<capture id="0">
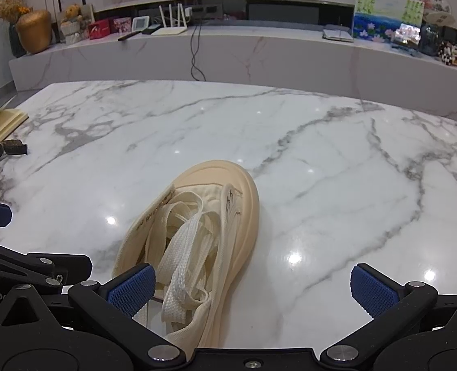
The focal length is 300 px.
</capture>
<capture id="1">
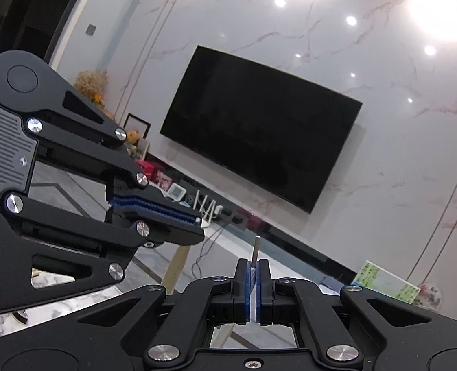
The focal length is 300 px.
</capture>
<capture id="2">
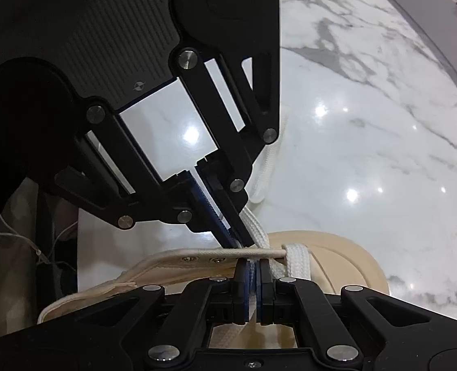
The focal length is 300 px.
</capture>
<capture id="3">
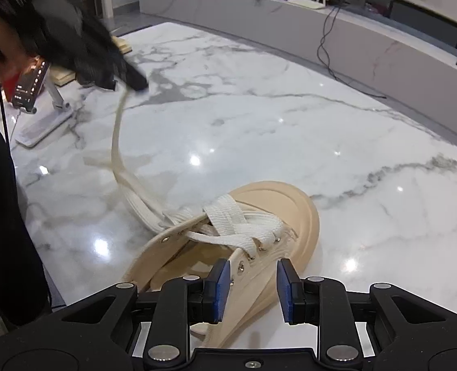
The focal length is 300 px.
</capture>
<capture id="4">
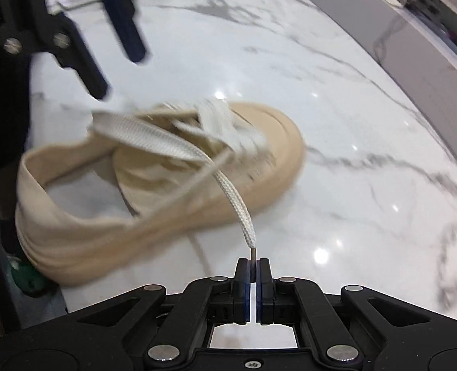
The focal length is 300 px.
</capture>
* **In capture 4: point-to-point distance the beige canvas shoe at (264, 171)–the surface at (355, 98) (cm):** 27.2
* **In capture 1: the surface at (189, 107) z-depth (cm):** 202.0
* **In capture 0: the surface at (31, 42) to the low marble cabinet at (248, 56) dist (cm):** 172.7
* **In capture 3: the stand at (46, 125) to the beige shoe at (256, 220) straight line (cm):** 41.0
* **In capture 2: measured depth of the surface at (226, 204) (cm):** 14.2
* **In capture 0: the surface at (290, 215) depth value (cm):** 33.0
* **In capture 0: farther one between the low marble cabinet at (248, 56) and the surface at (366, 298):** low marble cabinet at (248, 56)
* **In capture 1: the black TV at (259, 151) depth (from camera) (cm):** 178.8
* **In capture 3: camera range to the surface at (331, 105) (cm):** 48.7
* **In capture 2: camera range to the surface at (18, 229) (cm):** 39.8
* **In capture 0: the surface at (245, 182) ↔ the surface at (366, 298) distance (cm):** 18.8
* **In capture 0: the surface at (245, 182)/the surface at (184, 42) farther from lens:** surface at (184, 42)
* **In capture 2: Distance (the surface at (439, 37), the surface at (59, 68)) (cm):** 183.3
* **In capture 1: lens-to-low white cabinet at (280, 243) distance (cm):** 184.5
